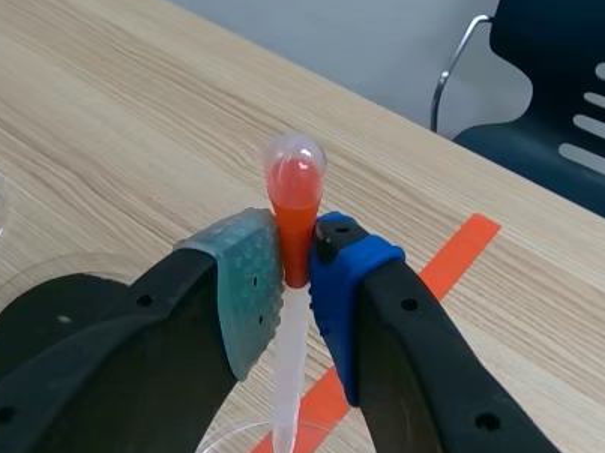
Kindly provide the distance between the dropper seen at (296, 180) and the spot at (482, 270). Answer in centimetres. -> 26.2
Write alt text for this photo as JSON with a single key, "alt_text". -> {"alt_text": "A robot gripper with one teal and one blue fingertip holds a plastic dropper with an orange-red band above a wooden table, with a dark chair in the background."}
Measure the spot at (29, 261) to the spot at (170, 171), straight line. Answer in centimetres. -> 10.2
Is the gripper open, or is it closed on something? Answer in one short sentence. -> The gripper is closed on a dropper.
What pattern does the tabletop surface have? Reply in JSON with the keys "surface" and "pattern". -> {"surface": "tabletop", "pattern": "light wood grain with streaky lines"}
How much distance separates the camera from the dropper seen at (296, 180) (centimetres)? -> 10.1
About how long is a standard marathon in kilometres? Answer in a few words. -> About 42 kilometres
